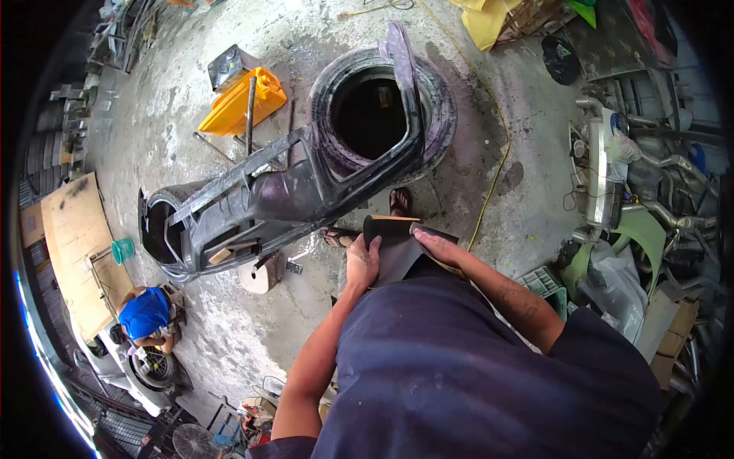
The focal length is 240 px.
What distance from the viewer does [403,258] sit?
534 millimetres

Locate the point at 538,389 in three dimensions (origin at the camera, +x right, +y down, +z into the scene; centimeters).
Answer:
(13.0, 13.1, 12.3)

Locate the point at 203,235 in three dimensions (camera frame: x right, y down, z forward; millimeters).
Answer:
(-667, 28, 717)

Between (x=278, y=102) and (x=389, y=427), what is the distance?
142.8 centimetres

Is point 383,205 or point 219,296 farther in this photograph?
point 219,296

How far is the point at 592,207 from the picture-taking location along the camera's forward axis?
109.8cm

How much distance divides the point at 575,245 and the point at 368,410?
192.6 centimetres

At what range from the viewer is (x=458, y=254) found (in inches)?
18.40

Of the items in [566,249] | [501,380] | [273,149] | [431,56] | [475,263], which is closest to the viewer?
[501,380]

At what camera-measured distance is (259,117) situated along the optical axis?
110.5cm

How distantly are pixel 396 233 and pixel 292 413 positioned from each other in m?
0.440

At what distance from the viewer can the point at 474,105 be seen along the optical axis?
1192 mm

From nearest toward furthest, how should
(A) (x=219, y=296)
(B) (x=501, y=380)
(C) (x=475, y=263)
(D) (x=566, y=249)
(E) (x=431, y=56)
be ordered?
1. (B) (x=501, y=380)
2. (C) (x=475, y=263)
3. (E) (x=431, y=56)
4. (D) (x=566, y=249)
5. (A) (x=219, y=296)

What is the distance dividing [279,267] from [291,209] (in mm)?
970

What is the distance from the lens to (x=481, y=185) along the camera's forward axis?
132.0 cm

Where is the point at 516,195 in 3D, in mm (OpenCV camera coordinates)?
(903, -215, 1330)

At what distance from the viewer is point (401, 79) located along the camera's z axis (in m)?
0.613

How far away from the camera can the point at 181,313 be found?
1717 mm

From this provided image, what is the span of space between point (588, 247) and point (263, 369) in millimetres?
3142

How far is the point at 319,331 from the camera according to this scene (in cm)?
38.7

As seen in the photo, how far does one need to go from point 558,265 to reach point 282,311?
2.156 m

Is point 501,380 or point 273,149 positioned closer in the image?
point 501,380

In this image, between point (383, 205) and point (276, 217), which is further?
point (383, 205)
